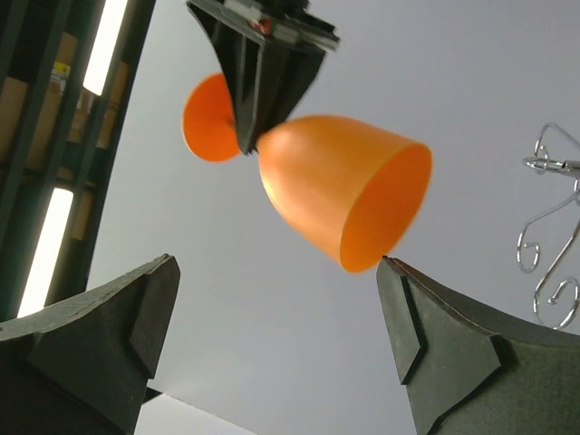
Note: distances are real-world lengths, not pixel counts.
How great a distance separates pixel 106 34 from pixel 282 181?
6.762ft

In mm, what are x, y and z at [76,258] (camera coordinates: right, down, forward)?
(-1170, 199, 1903)

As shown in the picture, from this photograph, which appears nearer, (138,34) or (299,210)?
(299,210)

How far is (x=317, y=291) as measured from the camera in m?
0.73

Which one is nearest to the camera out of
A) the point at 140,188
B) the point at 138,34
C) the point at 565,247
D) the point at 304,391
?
the point at 565,247

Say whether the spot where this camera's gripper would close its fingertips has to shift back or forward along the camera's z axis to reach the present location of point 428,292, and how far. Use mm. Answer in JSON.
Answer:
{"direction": "back", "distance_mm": 47}

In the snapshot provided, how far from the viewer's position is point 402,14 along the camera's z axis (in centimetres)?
73.2

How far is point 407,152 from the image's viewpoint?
0.17 metres

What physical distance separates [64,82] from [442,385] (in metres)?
2.08

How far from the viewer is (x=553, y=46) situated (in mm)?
637

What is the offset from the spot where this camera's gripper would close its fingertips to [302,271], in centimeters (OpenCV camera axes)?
(2.6, 8.4, 59.4)

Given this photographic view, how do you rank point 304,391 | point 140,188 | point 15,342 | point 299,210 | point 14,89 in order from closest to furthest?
point 15,342 → point 299,210 → point 304,391 → point 140,188 → point 14,89

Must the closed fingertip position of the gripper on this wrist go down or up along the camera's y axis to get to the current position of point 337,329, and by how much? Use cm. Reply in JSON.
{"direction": "down", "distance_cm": 19.7}

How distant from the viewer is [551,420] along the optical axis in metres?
0.06

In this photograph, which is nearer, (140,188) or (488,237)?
(488,237)

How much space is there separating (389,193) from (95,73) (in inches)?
80.47

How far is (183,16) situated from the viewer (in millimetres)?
861

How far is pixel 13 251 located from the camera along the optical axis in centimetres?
162.3

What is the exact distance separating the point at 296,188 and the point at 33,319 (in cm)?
13.0

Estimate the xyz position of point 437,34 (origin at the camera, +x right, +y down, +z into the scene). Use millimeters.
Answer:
(289, -375, 706)

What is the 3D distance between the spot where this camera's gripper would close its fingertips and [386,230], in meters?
0.07

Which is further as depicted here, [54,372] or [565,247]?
[565,247]

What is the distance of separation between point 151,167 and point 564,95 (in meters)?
0.87

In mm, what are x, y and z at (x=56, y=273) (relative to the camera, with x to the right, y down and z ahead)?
(-1191, 258, 1771)

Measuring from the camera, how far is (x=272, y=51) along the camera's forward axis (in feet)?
0.71

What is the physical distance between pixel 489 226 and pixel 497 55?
32.5cm

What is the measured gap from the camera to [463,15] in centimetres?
69.2
